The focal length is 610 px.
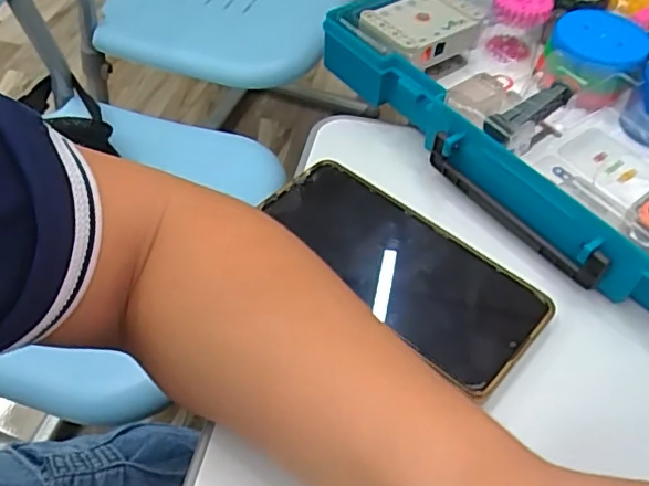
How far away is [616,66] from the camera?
1.221ft

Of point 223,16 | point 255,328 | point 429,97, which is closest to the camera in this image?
point 255,328

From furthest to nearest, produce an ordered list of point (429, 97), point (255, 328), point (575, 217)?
1. point (429, 97)
2. point (575, 217)
3. point (255, 328)

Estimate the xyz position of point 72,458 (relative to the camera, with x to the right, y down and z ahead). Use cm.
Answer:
(-18.3, 15.7, 44.6)

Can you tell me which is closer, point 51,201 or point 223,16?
point 51,201

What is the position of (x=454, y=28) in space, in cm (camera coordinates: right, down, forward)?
(8.4, -13.9, 39.7)

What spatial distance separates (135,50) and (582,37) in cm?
68.8

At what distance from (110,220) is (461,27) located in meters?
0.259

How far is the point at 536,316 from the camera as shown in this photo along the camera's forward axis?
305 millimetres

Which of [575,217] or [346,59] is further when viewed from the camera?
[346,59]

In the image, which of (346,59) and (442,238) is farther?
(346,59)

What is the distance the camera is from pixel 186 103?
142.4cm

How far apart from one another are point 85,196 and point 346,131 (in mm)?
208

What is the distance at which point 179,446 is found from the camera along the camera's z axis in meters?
0.446

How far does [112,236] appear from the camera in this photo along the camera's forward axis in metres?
0.268

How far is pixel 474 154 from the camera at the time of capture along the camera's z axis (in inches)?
13.54

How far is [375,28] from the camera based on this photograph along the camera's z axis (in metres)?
0.394

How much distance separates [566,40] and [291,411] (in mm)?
306

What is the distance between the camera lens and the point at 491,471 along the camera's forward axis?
6.41 inches

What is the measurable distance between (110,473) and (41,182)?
273mm

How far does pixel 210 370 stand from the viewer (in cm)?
24.6

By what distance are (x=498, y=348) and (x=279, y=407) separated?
12.8 cm

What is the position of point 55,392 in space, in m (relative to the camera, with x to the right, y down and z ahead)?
(-0.257, 0.144, 0.588)
